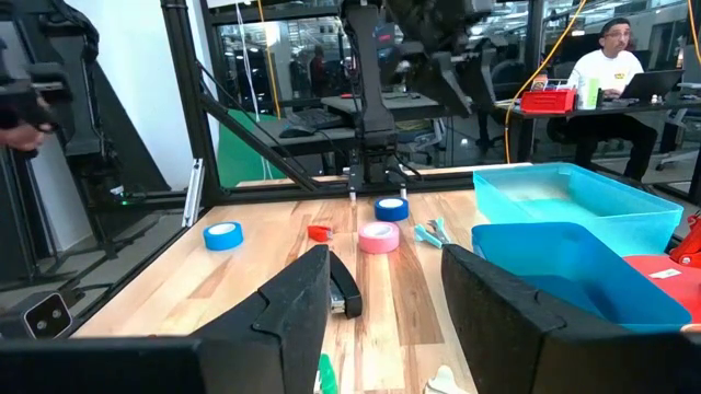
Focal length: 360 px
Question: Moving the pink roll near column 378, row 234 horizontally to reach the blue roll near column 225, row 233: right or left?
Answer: left

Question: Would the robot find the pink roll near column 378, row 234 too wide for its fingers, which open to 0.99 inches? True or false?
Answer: True

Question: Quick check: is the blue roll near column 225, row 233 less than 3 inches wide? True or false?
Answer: True

